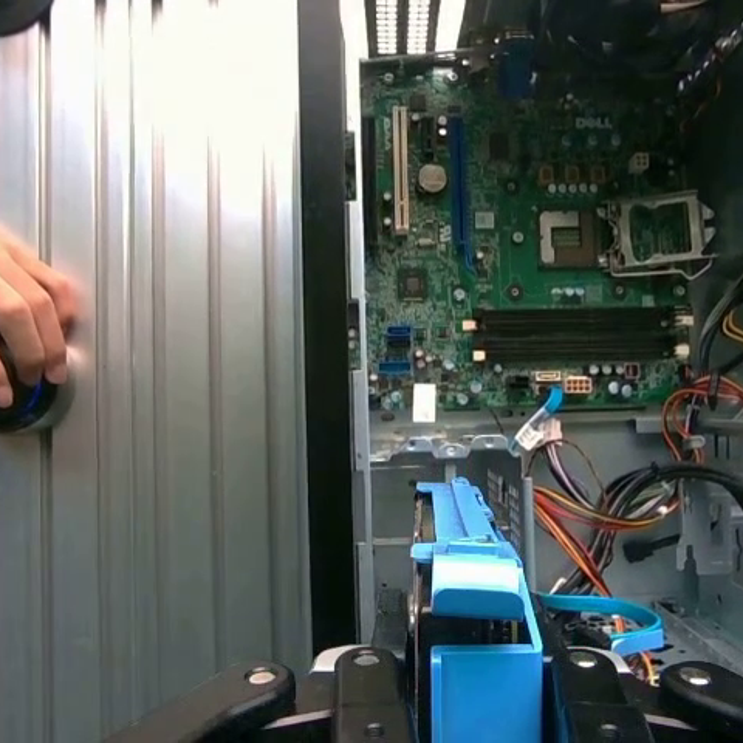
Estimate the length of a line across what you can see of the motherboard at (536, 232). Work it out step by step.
Real size ~ 21.5 cm
Opposite edges: (535, 96), (538, 398)
Apparent size = sqrt((538 - 535)**2 + (398 - 96)**2) = 302 px
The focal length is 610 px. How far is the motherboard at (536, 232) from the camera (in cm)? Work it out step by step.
Depth = focal length * real size / apparent size = 610 * 21.5 / 302 = 43.4 cm
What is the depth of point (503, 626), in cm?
11.8
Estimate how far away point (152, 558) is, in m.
0.429
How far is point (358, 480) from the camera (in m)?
0.271
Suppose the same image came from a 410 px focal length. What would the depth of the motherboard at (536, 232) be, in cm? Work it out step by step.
Depth = focal length * real size / apparent size = 410 * 21.5 / 302 = 29.2 cm
